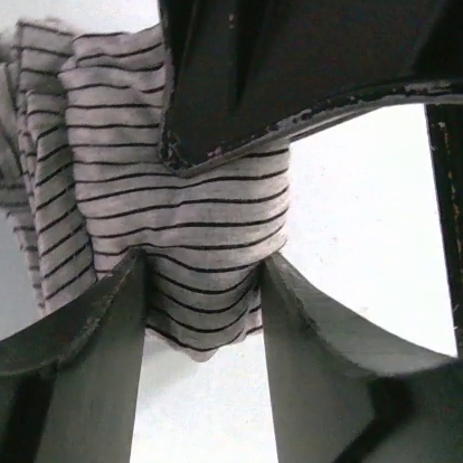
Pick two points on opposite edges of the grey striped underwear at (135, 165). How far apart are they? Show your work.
True size ~ 10.5 cm
Edge pixels: (71, 28), (220, 345)
Apparent size = sqrt((220 - 71)**2 + (345 - 28)**2) = 350 px
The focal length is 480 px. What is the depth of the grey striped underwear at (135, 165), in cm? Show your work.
Depth = focal length * true size / apparent size = 480 * 10.5 / 350 = 14.4 cm
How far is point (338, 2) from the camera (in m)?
0.082
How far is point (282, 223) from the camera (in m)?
0.133
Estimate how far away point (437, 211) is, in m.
0.228
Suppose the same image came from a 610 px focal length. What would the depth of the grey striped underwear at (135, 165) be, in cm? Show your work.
Depth = focal length * true size / apparent size = 610 * 10.5 / 350 = 18.3 cm
